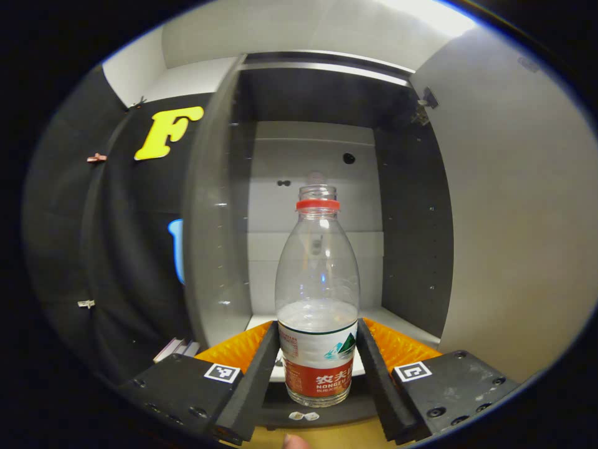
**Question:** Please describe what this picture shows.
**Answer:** A gripper with black and orange fingers holds a clear plastic bottle with a red and white label in front of an open, empty-looking cabinet, beside a black cloth bearing a yellow letter F.

**Question:** Between the spot at pixel x=326, y=257 and the point at x=392, y=318, which is at greater depth?
**Answer:** the point at x=392, y=318

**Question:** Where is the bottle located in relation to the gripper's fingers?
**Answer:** The bottle is between the two fingers of the gripper.

